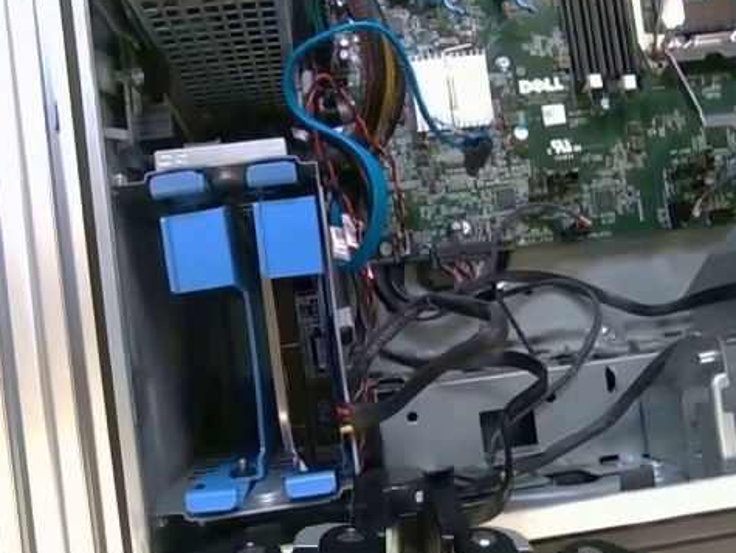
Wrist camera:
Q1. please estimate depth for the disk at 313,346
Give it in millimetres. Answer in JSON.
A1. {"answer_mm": 209}

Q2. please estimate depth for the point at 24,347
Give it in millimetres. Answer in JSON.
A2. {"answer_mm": 336}

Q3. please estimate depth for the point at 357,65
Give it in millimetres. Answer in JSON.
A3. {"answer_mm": 348}

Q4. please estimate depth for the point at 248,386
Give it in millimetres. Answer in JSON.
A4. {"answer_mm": 335}

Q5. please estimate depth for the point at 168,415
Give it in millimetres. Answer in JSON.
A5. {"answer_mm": 236}

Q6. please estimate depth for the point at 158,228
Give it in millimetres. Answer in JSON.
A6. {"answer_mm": 231}

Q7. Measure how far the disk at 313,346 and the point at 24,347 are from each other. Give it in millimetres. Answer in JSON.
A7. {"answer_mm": 216}

